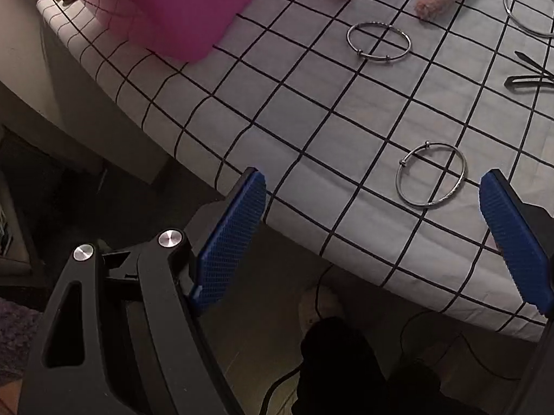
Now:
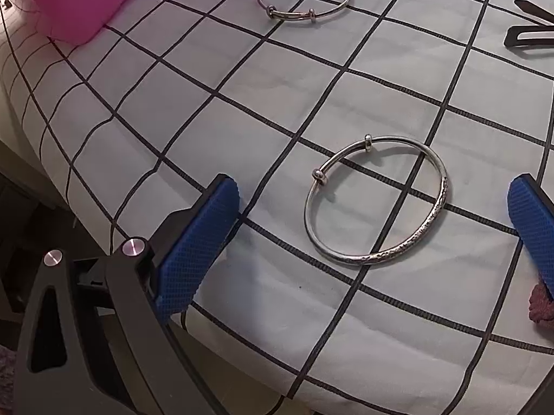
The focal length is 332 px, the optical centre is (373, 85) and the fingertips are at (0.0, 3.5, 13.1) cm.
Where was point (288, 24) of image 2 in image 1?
[371, 62]
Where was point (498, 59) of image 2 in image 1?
[499, 95]
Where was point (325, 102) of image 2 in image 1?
[401, 119]
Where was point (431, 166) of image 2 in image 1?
[458, 158]
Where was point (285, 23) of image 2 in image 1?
[369, 62]
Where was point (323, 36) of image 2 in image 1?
[395, 73]
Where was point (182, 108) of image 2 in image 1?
[311, 120]
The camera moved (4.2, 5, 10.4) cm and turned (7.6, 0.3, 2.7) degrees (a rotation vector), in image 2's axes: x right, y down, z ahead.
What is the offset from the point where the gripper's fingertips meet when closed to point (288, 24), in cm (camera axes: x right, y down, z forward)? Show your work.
Match in image 1: (371, 62)
Lens distortion: small
Corrected for the turn = (371, 62) rotated by (-7.6, -0.3, -2.7) degrees = (369, 106)
Parallax in y = 106 - 24 = 82 px
Pixels from centre = 106 - 85 = 21 px
Depth = (focal length * move down - pixels from centre * move ahead) / parallax = (332 * 5 - 21 * 10.4) / 82 = (1660 - 218.4) / 82 = 1441.6 / 82 = 17.6 cm
Right of the camera: about -4.7 cm
Down from the camera: about -3.4 cm
From the fingertips = (right, down, depth) - fingertips = (-4.7, -3.4, 17.6) - (0.0, 3.5, 13.1) = (-4.7, -6.9, 4.5) cm
Is that point where the fingertips would close? no
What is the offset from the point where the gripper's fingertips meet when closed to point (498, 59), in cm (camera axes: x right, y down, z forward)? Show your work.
Match in image 1: (499, 95)
Lens distortion: small
Corrected for the turn = (499, 95) rotated by (-7.6, -0.3, -2.7) degrees = (500, 133)
Parallax in y = 133 - 59 = 74 px
Pixels from centre = 133 - 85 = 48 px
Depth = (focal length * move down - pixels from centre * move ahead) / parallax = (332 * 5 - 48 * 10.4) / 74 = (1660 - 499.2) / 74 = 1160.8 / 74 = 15.7 cm
Right of the camera: about 6.2 cm
Down from the camera: about -1.3 cm
From the fingertips = (right, down, depth) - fingertips = (6.2, -1.3, 15.7) - (0.0, 3.5, 13.1) = (6.2, -4.8, 2.6) cm
Is that point where the fingertips would close? no
